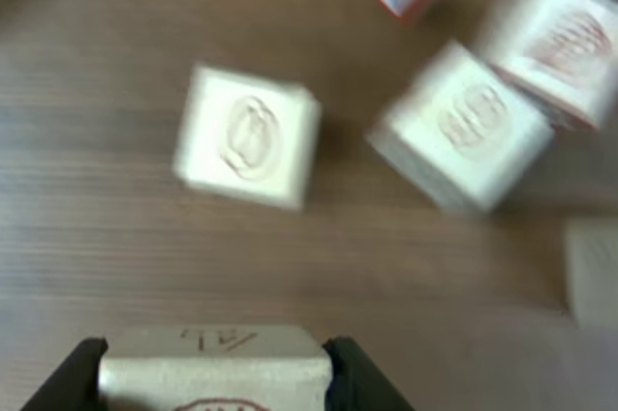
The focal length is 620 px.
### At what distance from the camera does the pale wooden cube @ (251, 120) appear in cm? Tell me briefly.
Maybe 16.1 cm.

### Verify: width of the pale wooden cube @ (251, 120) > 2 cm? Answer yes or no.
Yes

